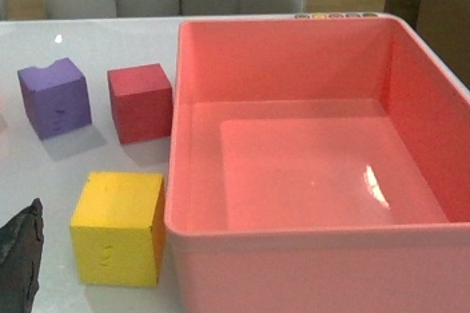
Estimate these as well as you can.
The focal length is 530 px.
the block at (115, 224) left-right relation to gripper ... left
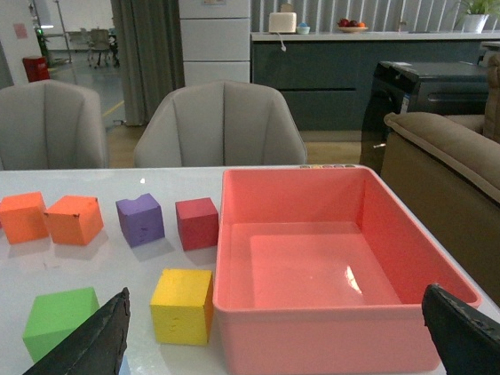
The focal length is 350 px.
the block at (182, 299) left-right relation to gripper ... left
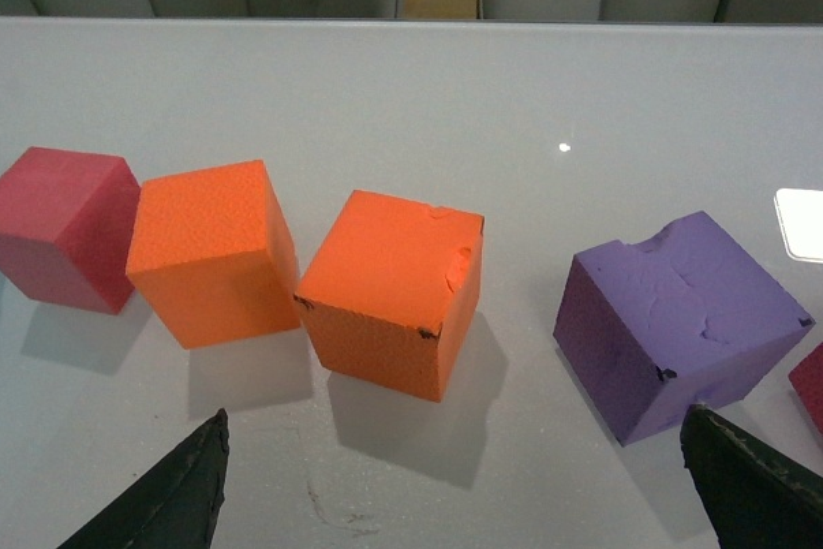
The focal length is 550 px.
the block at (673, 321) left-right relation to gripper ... right
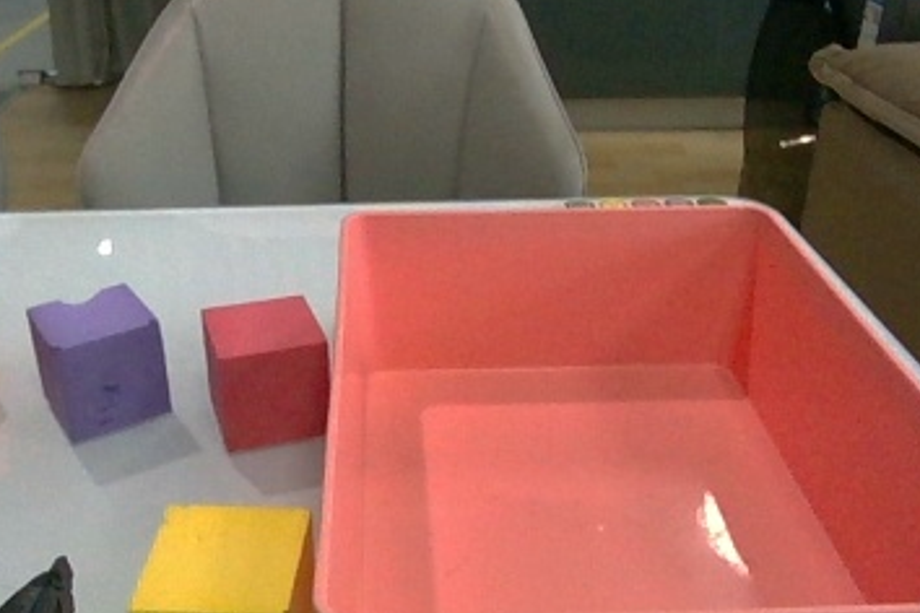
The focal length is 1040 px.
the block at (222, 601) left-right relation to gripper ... left
